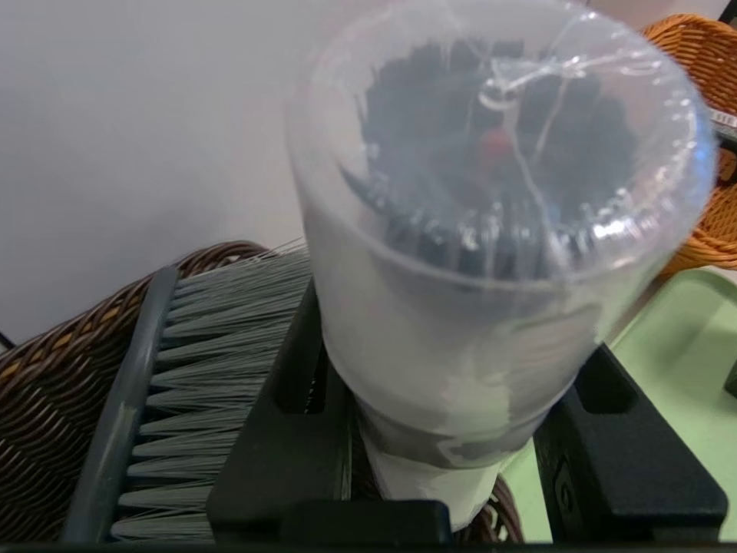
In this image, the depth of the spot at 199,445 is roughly 17.9 cm.
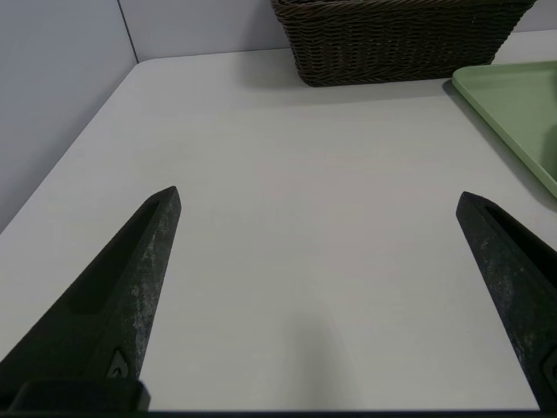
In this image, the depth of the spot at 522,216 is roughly 26.1 cm.
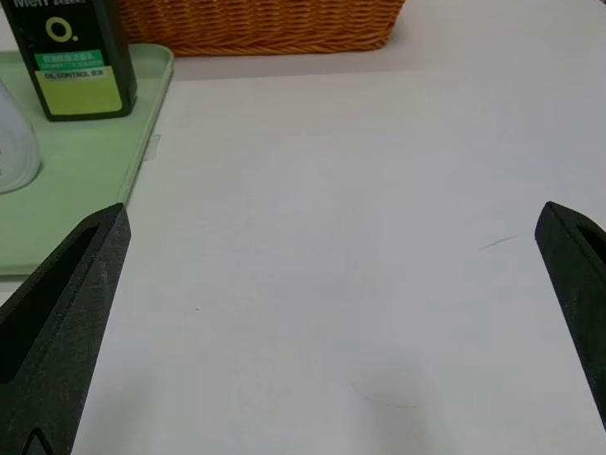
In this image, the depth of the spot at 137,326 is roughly 23.8 cm.
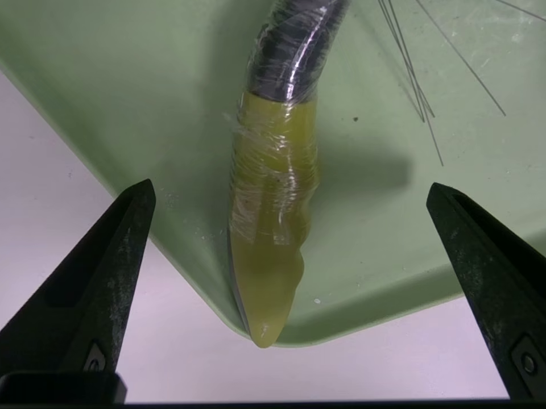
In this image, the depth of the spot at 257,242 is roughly 12.2 cm.
